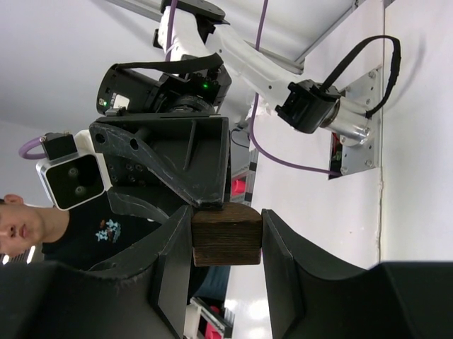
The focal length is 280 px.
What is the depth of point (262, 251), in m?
0.14
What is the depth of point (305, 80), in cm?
47.5
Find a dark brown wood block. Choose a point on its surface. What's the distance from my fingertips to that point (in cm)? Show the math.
Where the fingertips would meet: pixel (226, 213), depth ≈ 14.9 cm
Dark brown wood block: pixel (226, 241), depth ≈ 13.7 cm
Forward = object depth − fingertip depth = 13.7 − 14.9 = -1.2 cm
Right of the fingertips ≈ 0.0 cm
Down from the fingertips ≈ 1.2 cm
Distance = √(forward² + right² + down²) = √((-1.2)² + 0.0² + 1.2²) = 1.7 cm
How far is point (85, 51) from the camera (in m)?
1.06
